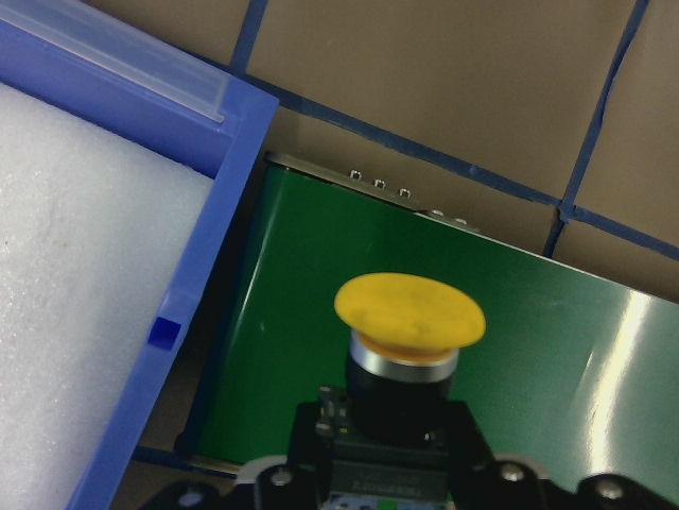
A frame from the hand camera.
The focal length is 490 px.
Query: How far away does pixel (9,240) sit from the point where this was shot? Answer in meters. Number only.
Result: 0.250
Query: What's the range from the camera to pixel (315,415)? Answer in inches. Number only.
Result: 5.7
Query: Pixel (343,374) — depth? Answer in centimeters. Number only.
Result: 25.6
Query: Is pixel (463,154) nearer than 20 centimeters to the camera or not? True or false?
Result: False.
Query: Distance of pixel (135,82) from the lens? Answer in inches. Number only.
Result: 8.8
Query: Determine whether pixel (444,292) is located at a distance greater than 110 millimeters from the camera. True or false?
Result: True.
